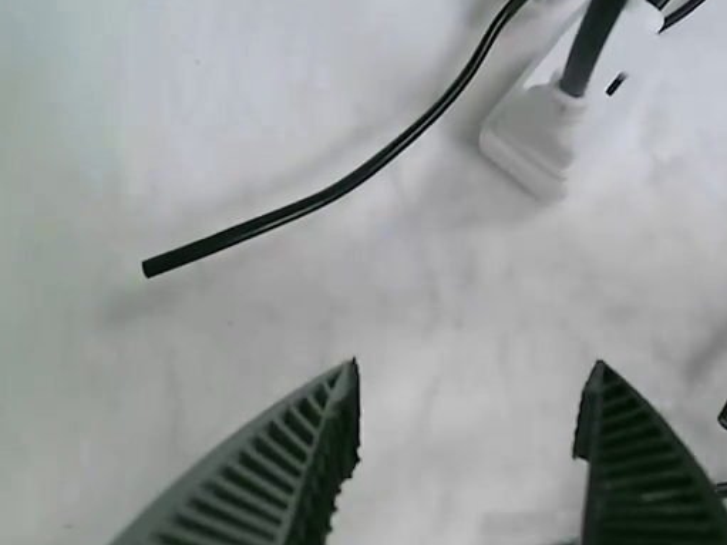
estimated depth of the spot at [510, 477]: 16.6 centimeters.
true distance the white block @ [535, 148] to the spot at [147, 110]: 10.9 centimeters.
which farther the spot at [147, 110] or the white block @ [535, 148]: The spot at [147, 110].
range to the spot at [455, 40]: 18.6 centimeters.
camera-to-spot at [372, 278] distance: 17.6 centimeters.
Euclidean the spot at [372, 278]–the spot at [121, 197]: 7.3 centimeters.
